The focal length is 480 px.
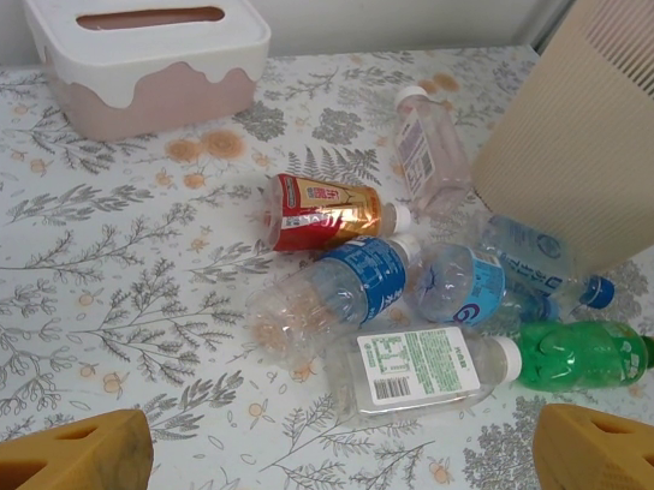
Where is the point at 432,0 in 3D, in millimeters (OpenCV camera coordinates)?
(159, -369, 715)

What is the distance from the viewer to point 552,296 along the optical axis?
458mm

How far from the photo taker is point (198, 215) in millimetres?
421

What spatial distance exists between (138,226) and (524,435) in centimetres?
37.1

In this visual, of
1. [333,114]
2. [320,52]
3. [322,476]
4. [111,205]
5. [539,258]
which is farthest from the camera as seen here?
[320,52]

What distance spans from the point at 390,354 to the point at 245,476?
13.1 cm

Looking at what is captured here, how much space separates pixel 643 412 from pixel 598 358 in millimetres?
116

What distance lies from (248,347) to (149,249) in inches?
4.56

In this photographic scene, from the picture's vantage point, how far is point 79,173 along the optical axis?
40.9cm

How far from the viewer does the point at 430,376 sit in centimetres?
35.4

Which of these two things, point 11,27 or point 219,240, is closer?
point 219,240

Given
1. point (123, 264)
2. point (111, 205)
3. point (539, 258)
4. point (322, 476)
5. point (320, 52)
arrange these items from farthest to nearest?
point (320, 52)
point (539, 258)
point (111, 205)
point (123, 264)
point (322, 476)

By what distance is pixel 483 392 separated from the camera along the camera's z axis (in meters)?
0.366

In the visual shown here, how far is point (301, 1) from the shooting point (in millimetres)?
600

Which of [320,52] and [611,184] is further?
[320,52]

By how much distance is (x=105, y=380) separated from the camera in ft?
1.060

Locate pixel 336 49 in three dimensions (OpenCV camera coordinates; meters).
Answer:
(0.013, -0.287, 0.700)

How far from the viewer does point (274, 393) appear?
35.3 centimetres

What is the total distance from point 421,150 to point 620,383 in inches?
11.21

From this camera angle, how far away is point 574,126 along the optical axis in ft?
1.415

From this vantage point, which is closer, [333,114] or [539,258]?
[539,258]

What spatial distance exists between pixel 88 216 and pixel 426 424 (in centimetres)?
32.2

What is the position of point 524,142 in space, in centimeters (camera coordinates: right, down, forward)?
(20.1, -10.4, 47.9)
